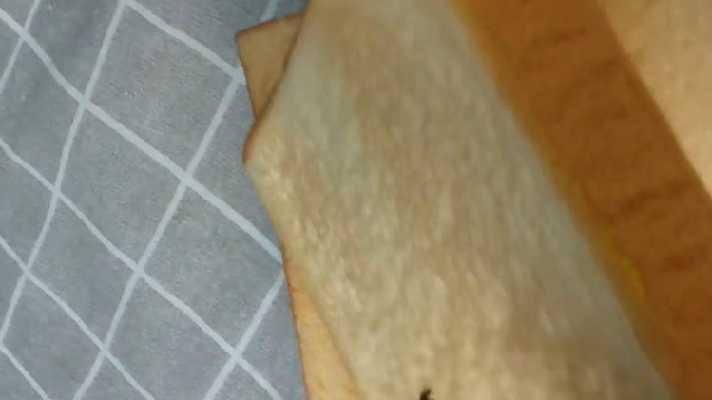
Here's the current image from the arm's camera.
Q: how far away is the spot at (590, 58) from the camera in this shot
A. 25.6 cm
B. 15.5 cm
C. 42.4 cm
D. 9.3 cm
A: D
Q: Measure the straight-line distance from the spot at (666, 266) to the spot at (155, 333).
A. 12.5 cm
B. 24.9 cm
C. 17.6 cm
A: B
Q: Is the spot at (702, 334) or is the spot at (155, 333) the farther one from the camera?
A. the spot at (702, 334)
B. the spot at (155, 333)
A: B
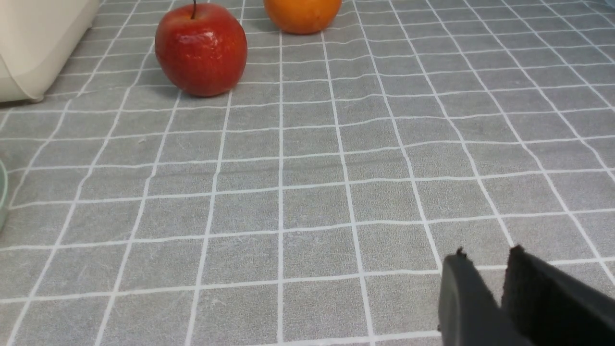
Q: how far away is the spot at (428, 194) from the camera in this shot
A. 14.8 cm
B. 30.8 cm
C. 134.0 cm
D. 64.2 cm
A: B
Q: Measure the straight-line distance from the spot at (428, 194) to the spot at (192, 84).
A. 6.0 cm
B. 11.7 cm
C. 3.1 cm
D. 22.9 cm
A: D
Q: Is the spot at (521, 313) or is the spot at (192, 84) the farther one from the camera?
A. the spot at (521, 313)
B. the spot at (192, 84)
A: B
